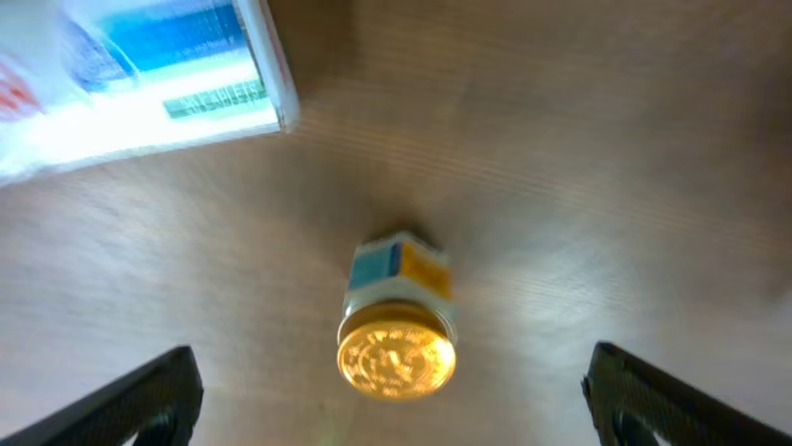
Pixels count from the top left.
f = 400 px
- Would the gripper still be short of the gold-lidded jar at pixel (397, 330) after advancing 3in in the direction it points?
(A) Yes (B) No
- B
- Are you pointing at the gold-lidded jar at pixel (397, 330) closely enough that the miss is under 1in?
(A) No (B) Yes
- B
